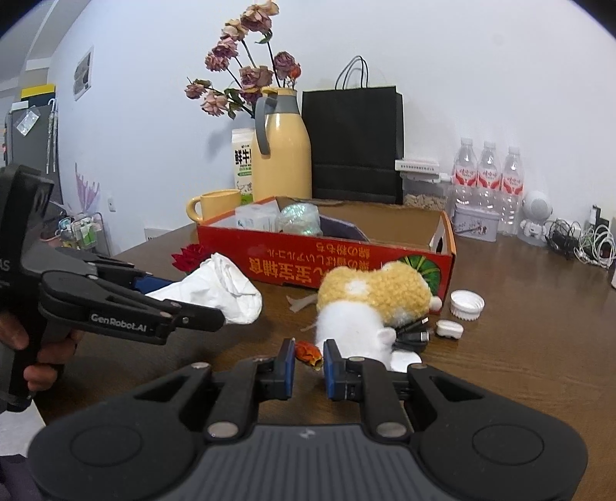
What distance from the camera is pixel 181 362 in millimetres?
229

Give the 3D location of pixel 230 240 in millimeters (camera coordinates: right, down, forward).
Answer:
(-100, -48, 353)

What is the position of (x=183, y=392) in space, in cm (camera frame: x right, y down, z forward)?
(-3.4, 3.1, 6.8)

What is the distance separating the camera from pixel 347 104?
59.0 centimetres

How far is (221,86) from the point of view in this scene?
2.672 ft

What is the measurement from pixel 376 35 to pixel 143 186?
1.199 metres

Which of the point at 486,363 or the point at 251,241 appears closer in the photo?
the point at 486,363

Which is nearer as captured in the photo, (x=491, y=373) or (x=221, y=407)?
(x=221, y=407)

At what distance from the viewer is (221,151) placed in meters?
0.921

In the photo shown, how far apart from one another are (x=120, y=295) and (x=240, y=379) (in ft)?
0.384

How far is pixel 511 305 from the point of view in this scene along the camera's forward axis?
300 mm

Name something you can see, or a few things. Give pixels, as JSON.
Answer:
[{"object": "red box", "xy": [327, 262]}]

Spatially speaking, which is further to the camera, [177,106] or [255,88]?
[177,106]

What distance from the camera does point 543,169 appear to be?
505 millimetres

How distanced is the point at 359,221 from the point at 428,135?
1.173 feet

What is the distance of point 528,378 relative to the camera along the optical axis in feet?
0.614

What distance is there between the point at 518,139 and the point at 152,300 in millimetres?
798

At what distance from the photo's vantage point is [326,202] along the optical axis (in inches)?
20.47
